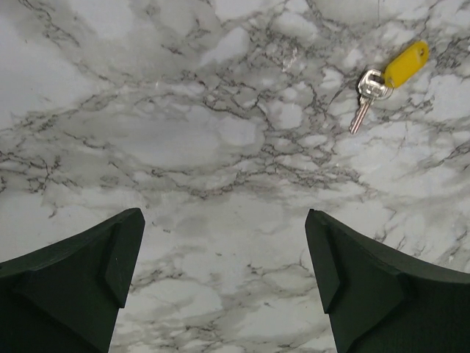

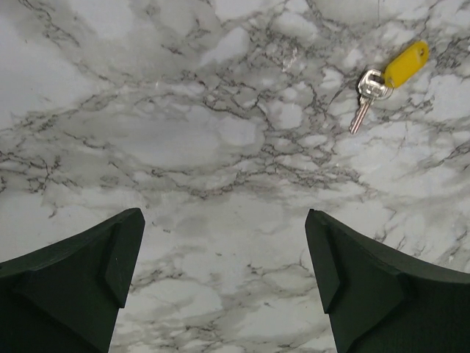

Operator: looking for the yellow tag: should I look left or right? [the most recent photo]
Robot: Right.
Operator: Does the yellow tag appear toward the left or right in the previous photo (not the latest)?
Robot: Right.
